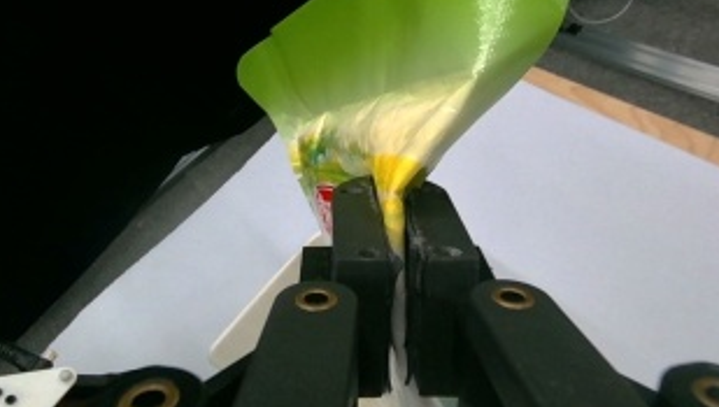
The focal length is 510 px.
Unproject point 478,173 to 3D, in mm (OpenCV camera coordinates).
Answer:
(102, -26, 435)

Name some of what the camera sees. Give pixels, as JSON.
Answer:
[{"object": "bag", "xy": [410, 54]}]

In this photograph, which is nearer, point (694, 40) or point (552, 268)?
point (552, 268)

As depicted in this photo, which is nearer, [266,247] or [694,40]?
[266,247]

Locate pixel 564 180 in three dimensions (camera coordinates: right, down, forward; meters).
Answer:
(0.163, -0.018, 0.402)

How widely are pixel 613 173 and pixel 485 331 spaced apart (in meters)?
0.371

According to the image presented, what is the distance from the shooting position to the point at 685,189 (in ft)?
1.197

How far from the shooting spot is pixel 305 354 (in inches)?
2.43

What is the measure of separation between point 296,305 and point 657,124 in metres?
0.441

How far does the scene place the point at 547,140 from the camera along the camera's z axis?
427 mm

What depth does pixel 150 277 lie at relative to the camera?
485 mm

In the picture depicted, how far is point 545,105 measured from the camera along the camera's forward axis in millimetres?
448

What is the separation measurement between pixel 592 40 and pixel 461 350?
153.1cm

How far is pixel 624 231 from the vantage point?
36.3 centimetres

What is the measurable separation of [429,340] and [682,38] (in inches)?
60.21

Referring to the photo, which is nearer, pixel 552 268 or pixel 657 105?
pixel 552 268

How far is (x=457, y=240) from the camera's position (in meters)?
0.083

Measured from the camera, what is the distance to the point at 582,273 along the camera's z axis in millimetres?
357
